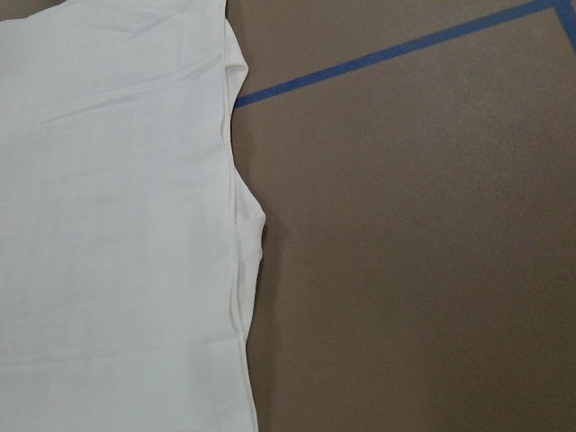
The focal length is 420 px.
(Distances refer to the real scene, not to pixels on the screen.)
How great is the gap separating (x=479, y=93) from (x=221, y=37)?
22.7 centimetres

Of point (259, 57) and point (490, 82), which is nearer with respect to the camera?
point (490, 82)

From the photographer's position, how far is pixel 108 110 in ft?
1.30

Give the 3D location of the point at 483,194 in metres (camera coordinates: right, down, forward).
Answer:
(0.117, -0.012, 0.251)

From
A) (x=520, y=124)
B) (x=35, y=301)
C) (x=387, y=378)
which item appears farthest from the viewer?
(x=35, y=301)

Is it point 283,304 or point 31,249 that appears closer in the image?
point 283,304

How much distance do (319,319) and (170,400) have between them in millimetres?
112

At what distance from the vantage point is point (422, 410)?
0.22 m

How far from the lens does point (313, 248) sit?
0.28 meters

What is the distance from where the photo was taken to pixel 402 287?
248 mm

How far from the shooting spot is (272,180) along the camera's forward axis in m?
0.31

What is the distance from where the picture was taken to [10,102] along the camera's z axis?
1.520 feet

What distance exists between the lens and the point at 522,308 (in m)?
0.22

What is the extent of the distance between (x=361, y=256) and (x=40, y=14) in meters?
0.51

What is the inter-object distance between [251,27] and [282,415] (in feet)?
1.03

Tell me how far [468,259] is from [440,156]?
0.07 meters

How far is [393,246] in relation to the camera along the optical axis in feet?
0.85

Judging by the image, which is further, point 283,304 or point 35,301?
point 35,301

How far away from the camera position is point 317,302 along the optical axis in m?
0.26

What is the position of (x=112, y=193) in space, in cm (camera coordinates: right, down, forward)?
(-15.0, -1.8, 35.4)

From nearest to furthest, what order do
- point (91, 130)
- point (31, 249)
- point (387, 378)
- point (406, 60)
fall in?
point (387, 378), point (406, 60), point (31, 249), point (91, 130)

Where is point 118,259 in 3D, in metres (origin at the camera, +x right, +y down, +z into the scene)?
(-0.134, 0.035, 0.328)

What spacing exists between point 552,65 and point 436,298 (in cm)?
16.8
